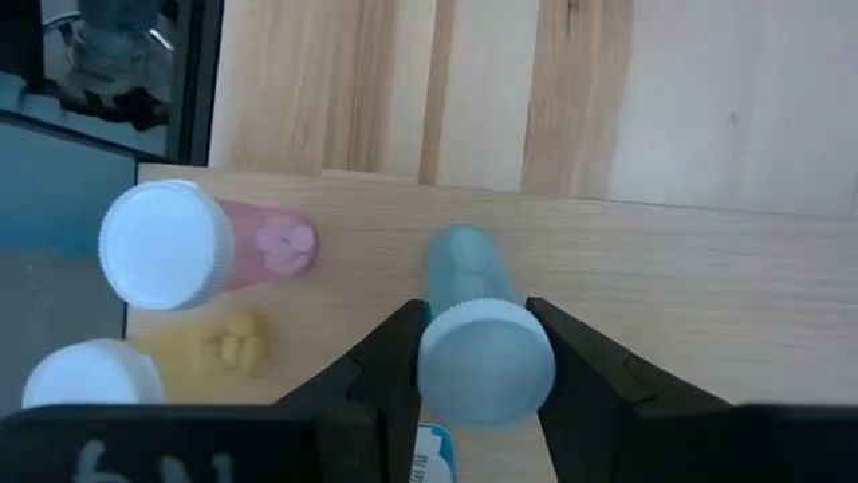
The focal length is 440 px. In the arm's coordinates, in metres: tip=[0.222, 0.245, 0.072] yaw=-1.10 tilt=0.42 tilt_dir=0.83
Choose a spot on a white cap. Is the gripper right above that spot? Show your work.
White cap: at (165, 236)
Going straight down, the gripper lands at: (477, 319)
Gap right in the image ~ -0.060 m
Gap up in the image ~ 0.019 m
Image right, in the arm's axes = (cos(yaw), sin(yaw)) = (cos(-1.10), sin(-1.10)) = (0.454, -0.891)
Image up, in the arm's axes = (-sin(yaw), cos(yaw)) = (0.891, 0.454)
Move = gap right * image right + gap up * image up = -0.060 * (0.454, -0.891) + 0.019 * (0.891, 0.454) = (-0.010, 0.062) m
New position = tip + move = (0.222, 0.245) + (-0.010, 0.062) = (0.212, 0.307) m
Length of the move = sqrt((-0.010)**2 + 0.062**2) = 0.063 m
Lined up (within 0.02 m)? 0.063 >= 0.02, so no
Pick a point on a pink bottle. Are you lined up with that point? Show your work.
Pink bottle: at (192, 246)
Going straight down, the gripper lands at: (477, 319)
Gap right in the image ~ -0.054 m
Gap up in the image ~ 0.017 m
Image right, in the arm's axes = (cos(yaw), sin(yaw)) = (cos(-1.10), sin(-1.10)) = (0.454, -0.891)
Image up, in the arm's axes = (-sin(yaw), cos(yaw)) = (0.891, 0.454)
Move = gap right * image right + gap up * image up = -0.054 * (0.454, -0.891) + 0.017 * (0.891, 0.454) = (-0.009, 0.056) m
New position = tip + move = (0.222, 0.245) + (-0.009, 0.056) = (0.213, 0.301) m
Length of the move = sqrt((-0.009)**2 + 0.056**2) = 0.057 m
Lined up (within 0.02 m)? 0.057 >= 0.02, so no
